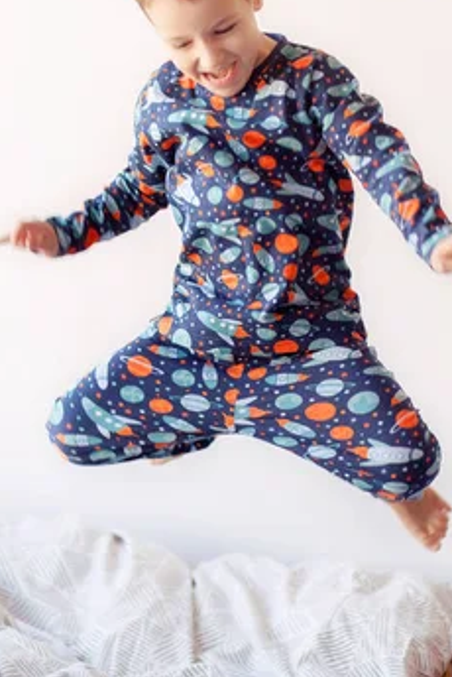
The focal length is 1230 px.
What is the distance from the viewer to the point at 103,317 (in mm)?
2519

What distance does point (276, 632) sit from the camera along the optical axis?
6.80 ft

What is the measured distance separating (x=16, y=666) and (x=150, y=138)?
32.7 inches

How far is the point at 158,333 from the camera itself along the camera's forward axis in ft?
5.73

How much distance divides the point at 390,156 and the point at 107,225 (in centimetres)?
49

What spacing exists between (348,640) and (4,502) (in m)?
1.00

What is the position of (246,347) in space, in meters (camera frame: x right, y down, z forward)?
(0.03, 0.01, 1.68)

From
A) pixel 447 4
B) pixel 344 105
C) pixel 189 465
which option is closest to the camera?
pixel 344 105

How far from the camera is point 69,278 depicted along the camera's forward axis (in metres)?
2.54

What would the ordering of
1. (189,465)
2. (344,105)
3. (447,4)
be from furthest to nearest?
1. (189,465)
2. (447,4)
3. (344,105)

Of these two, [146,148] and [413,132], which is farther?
[413,132]

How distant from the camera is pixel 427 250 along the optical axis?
1.40 metres

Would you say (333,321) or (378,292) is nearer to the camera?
(333,321)

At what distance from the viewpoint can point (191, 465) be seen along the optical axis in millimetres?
2570

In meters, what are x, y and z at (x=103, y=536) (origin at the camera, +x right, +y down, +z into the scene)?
(-0.23, 0.36, 2.32)

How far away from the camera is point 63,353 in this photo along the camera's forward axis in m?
2.57

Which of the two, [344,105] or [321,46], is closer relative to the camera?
[344,105]

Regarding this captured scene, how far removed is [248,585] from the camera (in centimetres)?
222

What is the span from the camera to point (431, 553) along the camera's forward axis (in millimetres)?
2430

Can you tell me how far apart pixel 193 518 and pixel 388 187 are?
128cm

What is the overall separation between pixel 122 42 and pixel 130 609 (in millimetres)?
1077

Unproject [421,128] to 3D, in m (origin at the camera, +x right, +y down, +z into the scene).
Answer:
(0.36, -0.38, 2.23)

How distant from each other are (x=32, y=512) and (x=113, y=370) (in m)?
1.05
